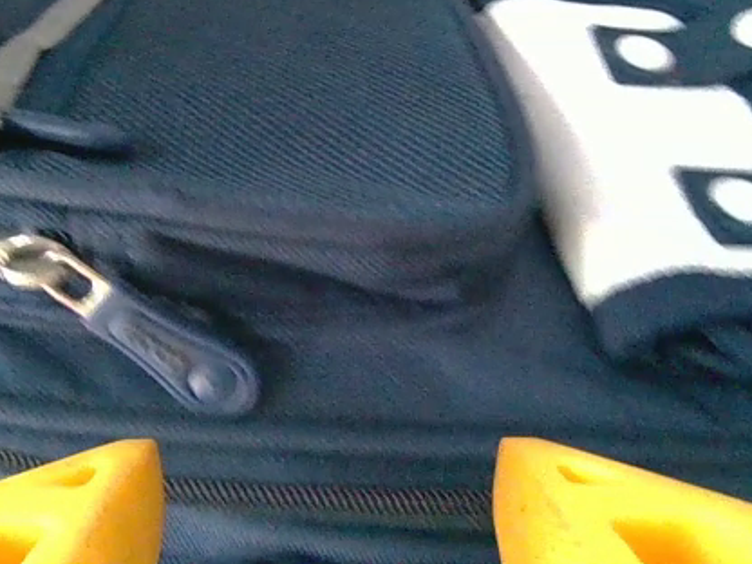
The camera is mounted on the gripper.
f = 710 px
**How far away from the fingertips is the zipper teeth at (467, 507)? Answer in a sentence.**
From the fingertips, the distance to the zipper teeth at (467, 507) comes to 42 millimetres.

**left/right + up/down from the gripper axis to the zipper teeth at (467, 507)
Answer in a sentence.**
To line the gripper up with the zipper teeth at (467, 507) in its own frame, it should move 24 millimetres right and 28 millimetres down.

